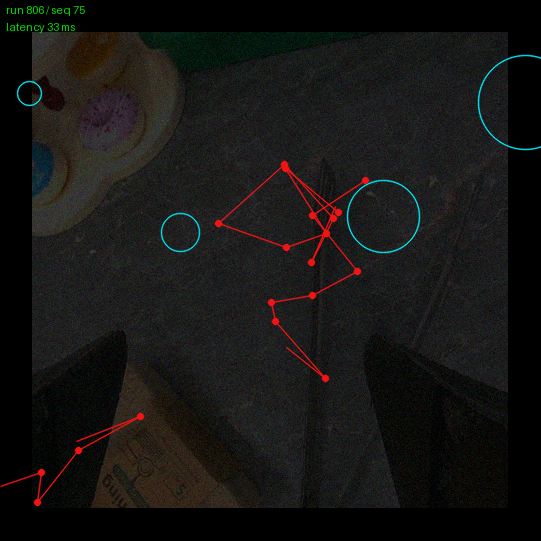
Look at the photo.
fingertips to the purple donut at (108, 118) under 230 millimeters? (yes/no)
No.
